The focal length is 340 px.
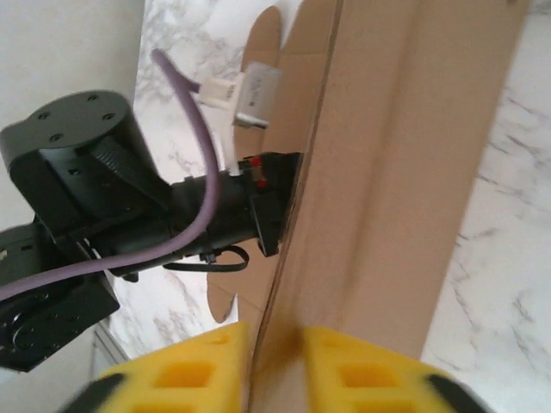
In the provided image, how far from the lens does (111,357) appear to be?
660mm

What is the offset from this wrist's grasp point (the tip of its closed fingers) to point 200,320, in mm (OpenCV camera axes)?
(-101, 113, 359)

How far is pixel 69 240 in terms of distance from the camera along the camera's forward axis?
0.191 m

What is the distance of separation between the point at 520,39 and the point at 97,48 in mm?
603

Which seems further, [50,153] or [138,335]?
[138,335]

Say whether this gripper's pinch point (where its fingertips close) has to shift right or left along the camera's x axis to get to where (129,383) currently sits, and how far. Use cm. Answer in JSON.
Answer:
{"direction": "left", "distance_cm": 2.7}

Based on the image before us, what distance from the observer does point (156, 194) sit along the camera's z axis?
20.0 cm

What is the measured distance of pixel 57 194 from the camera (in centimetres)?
17.5

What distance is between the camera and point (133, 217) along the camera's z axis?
208 mm

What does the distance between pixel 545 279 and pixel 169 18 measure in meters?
0.545

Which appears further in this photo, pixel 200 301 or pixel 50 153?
pixel 200 301

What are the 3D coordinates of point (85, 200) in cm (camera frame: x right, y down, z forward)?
(-10.3, -0.5, 18.2)

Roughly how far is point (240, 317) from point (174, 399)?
350 millimetres

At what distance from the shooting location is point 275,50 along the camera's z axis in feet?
1.139

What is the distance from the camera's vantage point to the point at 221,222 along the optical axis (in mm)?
226

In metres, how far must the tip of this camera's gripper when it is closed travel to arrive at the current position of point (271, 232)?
0.131

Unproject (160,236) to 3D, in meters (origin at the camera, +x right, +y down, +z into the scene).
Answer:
(-0.073, 0.017, 0.216)

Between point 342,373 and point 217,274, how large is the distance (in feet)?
1.208

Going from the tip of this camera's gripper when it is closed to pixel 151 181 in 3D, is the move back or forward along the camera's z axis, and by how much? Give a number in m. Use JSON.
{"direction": "forward", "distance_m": 0.103}

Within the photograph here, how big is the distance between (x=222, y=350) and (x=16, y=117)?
613mm

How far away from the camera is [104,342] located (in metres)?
0.682

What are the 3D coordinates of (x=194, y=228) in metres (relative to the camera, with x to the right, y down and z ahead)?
(-0.047, 0.011, 0.196)

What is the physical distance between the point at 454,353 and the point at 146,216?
0.231m

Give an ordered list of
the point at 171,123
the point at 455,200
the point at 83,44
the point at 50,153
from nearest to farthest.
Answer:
the point at 50,153 < the point at 455,200 < the point at 171,123 < the point at 83,44

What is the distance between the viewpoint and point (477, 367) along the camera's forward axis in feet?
0.749

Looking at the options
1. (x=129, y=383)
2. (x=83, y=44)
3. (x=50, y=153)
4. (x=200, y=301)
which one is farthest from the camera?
(x=83, y=44)
